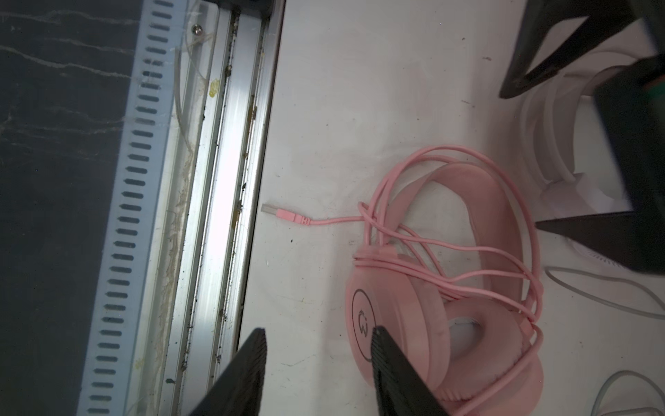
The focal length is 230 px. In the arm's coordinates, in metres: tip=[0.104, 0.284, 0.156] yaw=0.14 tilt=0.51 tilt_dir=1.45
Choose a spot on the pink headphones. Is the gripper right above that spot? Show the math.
Pink headphones: pixel (395, 305)
Where the gripper would land: (296, 262)
Offset right in the image ~ 0.061 m
Offset up in the image ~ -0.011 m
Image right, in the arm's axes = (cos(yaw), sin(yaw)) = (cos(0.14), sin(0.14)) = (0.990, 0.140)
Image up, in the arm's axes = (-sin(yaw), cos(yaw)) = (-0.140, 0.990)
Move = offset right * image right + offset up * image up = 0.061 * (0.990, 0.140) + (-0.011) * (-0.140, 0.990) = (0.062, -0.002) m
New position = tip + move = (0.104, 0.284) + (0.062, -0.002) = (0.166, 0.282) m
Distance to move = sqrt(0.062**2 + (-0.002)**2) = 0.062 m
Lined up (within 0.02 m)? 0.062 >= 0.02, so no
